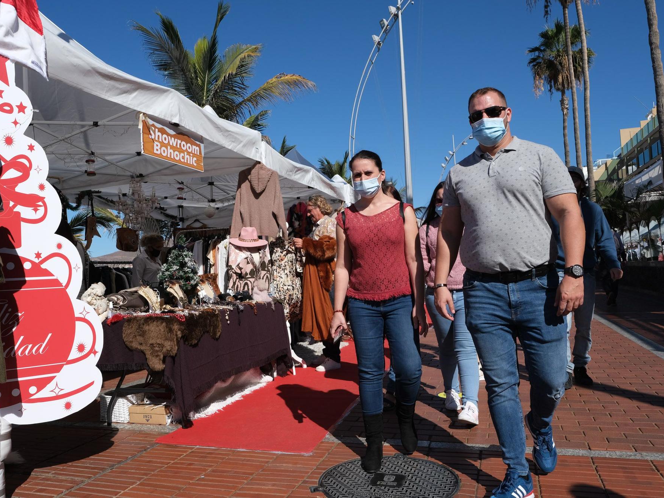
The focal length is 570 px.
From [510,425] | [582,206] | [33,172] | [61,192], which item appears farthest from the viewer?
[61,192]

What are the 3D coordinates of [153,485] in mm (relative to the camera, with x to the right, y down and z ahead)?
(-1084, 1437, 3442)

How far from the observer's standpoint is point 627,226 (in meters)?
24.8

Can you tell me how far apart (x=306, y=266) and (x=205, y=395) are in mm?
2639

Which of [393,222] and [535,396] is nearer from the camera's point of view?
[535,396]

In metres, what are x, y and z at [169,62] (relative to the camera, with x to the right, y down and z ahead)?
(-5.54, -6.33, 19.24)

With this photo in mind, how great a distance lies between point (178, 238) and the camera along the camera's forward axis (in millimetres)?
11270

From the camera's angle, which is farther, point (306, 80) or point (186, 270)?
point (306, 80)

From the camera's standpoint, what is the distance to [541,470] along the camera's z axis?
3.33 m

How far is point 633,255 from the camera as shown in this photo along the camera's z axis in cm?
3190

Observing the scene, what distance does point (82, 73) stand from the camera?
4.77m

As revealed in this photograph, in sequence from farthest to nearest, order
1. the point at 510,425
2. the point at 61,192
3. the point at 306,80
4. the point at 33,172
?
the point at 306,80 > the point at 61,192 > the point at 33,172 > the point at 510,425

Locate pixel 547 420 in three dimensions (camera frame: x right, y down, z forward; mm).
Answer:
(1178, 937, 3131)

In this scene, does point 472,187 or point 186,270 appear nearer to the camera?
point 472,187

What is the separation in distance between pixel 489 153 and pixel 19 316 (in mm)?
2886

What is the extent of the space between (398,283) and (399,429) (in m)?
1.16

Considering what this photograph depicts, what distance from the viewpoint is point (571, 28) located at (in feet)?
111

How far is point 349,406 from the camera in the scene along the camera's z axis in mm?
5246

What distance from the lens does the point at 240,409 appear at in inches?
209

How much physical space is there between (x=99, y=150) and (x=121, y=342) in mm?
4136

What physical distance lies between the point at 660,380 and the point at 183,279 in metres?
4.93

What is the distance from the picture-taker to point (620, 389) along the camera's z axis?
5504mm

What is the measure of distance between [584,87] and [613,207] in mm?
6443
